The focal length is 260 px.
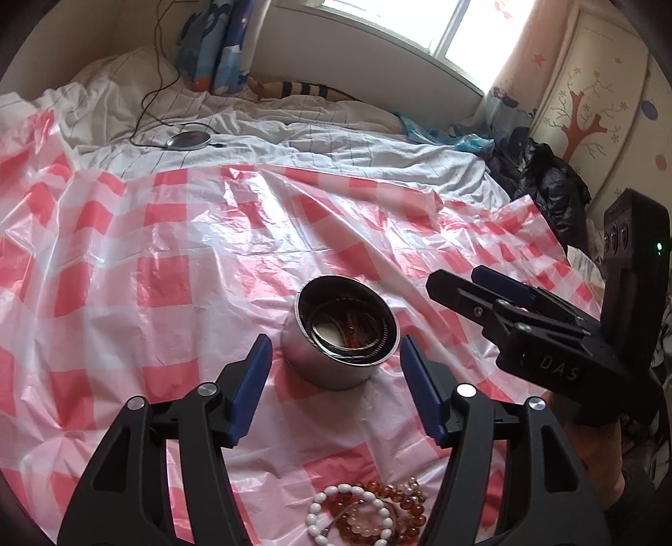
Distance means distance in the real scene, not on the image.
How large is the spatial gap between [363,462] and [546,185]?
1.074 m

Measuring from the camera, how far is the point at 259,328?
0.228m

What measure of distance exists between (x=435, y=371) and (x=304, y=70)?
3.568 ft

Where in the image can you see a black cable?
(155, 145)

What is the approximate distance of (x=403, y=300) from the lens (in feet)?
0.992

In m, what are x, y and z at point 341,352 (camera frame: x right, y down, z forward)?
(0.006, 0.064, 0.204)

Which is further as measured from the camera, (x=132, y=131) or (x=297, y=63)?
(x=297, y=63)

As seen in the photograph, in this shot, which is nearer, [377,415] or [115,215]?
[377,415]

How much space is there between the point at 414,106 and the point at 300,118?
66.6cm

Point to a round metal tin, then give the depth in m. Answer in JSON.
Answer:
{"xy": [324, 370], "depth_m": 0.196}

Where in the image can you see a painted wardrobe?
[588,105]

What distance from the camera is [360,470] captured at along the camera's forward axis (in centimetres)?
16.5

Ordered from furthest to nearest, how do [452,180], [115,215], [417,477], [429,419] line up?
[452,180], [115,215], [417,477], [429,419]

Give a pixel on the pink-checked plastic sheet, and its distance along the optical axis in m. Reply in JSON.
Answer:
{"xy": [168, 252], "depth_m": 0.230}

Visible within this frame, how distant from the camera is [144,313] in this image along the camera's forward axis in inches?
7.28

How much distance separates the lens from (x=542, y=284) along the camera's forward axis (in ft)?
1.603

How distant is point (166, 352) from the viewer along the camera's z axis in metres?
0.179

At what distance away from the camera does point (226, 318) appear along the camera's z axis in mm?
217

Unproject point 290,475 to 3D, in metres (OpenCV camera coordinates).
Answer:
(-0.032, 0.153, 0.149)

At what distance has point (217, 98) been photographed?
573mm

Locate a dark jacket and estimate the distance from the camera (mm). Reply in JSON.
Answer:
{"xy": [542, 185], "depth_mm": 711}

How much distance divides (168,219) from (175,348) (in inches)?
6.35
